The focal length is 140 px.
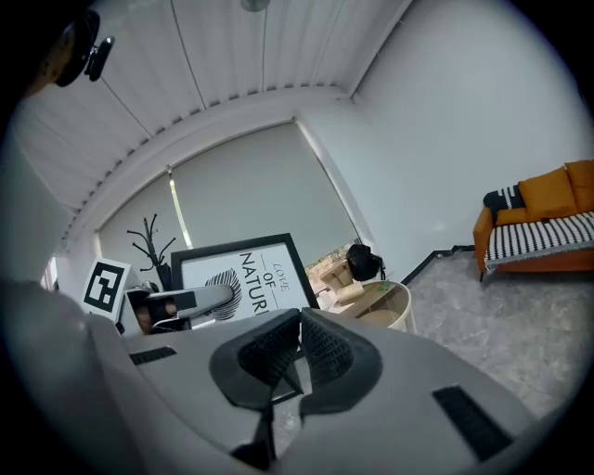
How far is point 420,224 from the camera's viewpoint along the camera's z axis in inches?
65.05

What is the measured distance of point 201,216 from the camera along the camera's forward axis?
1338 mm

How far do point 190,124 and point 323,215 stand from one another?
1.891 metres

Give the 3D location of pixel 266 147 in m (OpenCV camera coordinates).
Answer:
(-0.412, -1.138, 1.558)

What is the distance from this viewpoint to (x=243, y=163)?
1483 millimetres

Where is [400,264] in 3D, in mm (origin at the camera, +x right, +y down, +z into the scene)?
(1243, 323, 1506)

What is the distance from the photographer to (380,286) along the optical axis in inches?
41.12

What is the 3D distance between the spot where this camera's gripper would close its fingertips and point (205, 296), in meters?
0.109

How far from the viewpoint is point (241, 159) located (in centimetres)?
148.5

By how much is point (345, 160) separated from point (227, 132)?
4.916 feet

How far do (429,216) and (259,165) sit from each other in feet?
7.839

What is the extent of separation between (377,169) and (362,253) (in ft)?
3.793

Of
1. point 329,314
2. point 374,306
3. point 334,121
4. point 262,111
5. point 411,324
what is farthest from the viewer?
point 334,121

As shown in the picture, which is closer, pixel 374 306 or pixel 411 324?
pixel 411 324

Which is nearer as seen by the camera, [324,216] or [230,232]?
[230,232]

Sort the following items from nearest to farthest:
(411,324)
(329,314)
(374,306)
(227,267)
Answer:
(329,314) < (227,267) < (411,324) < (374,306)

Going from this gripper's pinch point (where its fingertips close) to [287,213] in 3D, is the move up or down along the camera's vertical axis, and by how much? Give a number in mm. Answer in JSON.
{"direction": "up", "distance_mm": 326}

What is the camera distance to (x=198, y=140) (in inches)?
50.02

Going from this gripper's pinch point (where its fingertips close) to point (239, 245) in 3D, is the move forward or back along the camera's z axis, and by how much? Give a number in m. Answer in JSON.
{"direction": "forward", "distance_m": 0.109}

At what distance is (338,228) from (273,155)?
1.196 m

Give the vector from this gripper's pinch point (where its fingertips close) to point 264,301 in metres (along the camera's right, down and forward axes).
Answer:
(-0.045, 0.040, 0.090)

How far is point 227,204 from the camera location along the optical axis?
1.406 m

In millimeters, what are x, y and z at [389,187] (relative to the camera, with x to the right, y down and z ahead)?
(1163, -662, 1589)

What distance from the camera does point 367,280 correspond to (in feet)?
4.571

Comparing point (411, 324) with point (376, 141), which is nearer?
point (411, 324)

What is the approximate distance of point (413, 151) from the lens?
139.9 centimetres

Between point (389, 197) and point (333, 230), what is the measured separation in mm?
859
